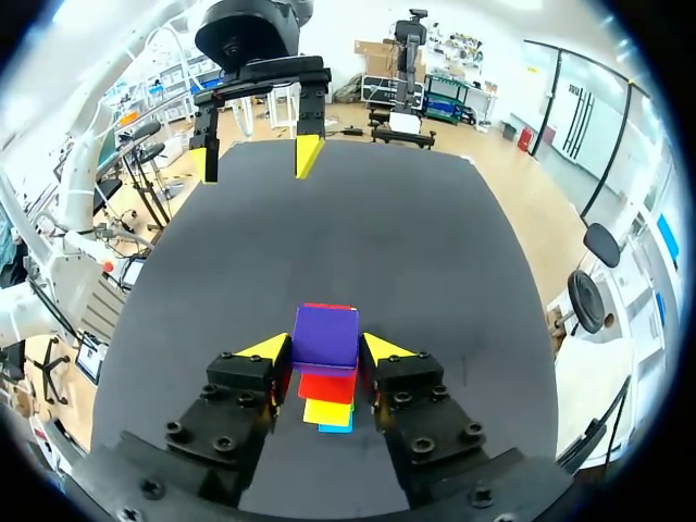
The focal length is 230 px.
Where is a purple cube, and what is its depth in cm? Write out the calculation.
Location: (324, 336)
Endpoints: (291, 338), (357, 341)
Size in the image = √((357 − 291)² + (341 − 338)²) = 66 px
Physical size ≈ 2.9 cm
Depth = focal length × physical size ÷ size in the image = 230 × 2.9 ÷ 66 = 10.1 cm
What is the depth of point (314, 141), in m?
0.16
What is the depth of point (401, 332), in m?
0.25
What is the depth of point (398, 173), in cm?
45.6
